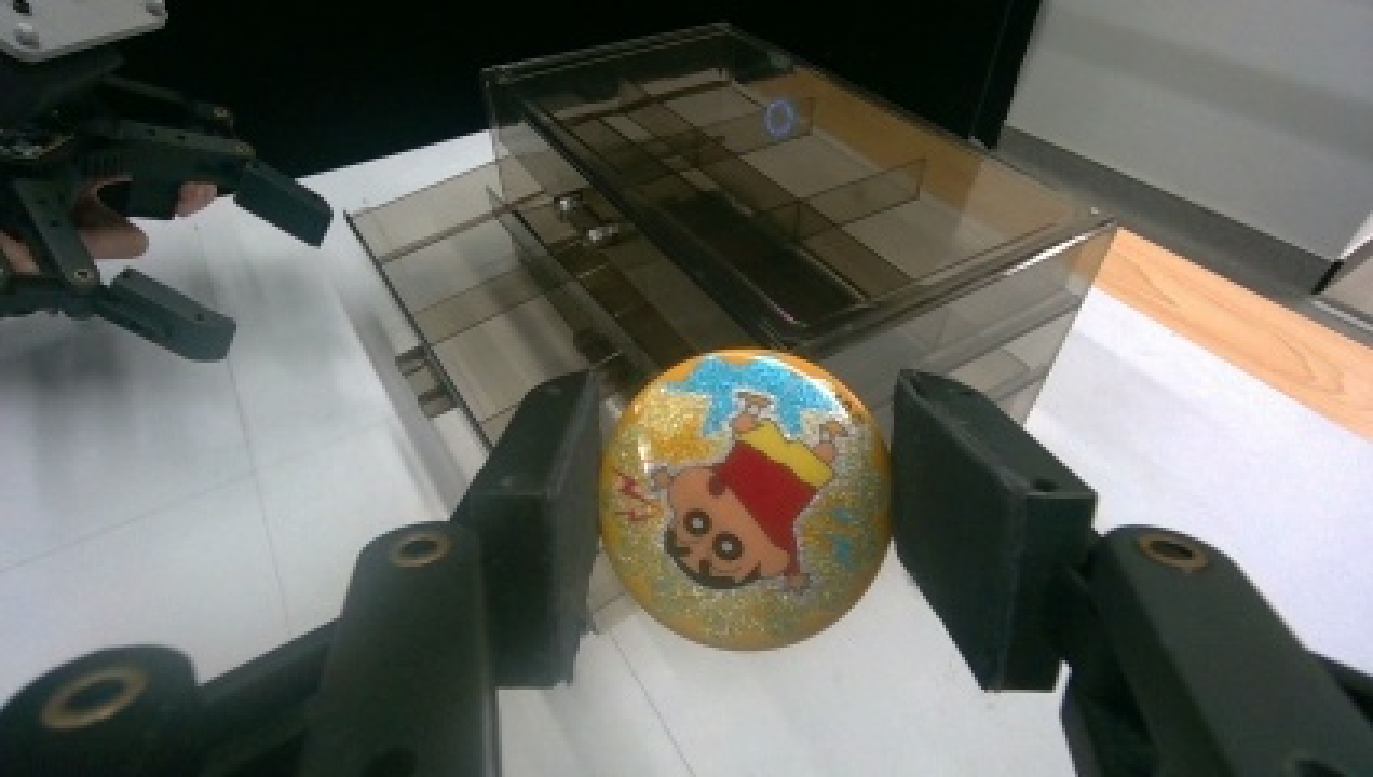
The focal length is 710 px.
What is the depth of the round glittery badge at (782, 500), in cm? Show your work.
Actual size: about 3.7 cm
Edges: (600, 500), (888, 500)
Size in the image = 888 - 600 = 288 px
Distance from the camera = focal length * actual size / size in the image = 710 * 3.7 / 288 = 9.1 cm
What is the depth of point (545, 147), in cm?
27.6
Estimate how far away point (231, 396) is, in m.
0.32
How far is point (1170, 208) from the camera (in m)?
1.56
